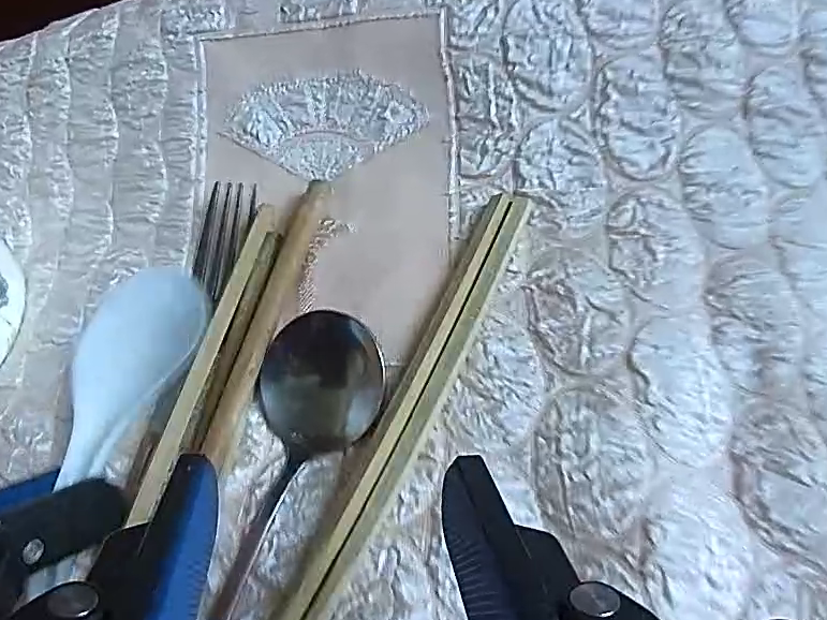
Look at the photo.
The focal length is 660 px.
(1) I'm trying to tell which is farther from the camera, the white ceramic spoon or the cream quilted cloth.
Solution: The white ceramic spoon.
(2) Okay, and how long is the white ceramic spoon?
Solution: Roughly 75 millimetres.
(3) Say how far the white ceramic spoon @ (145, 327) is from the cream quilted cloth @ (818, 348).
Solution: Roughly 224 millimetres.
